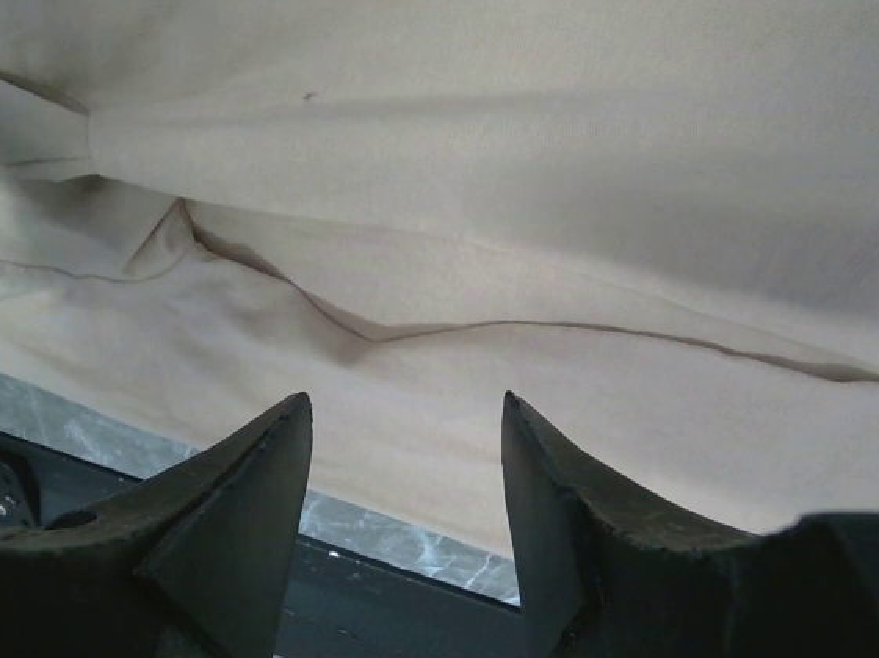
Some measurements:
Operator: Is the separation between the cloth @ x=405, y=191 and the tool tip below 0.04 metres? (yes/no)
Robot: No.
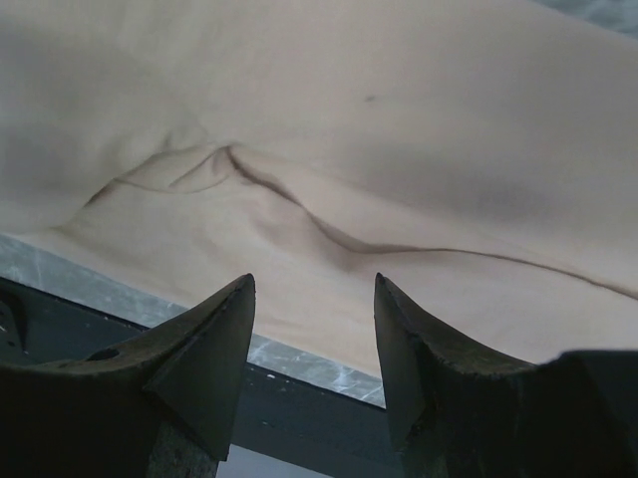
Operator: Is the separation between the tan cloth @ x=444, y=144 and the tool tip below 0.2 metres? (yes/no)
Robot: Yes.
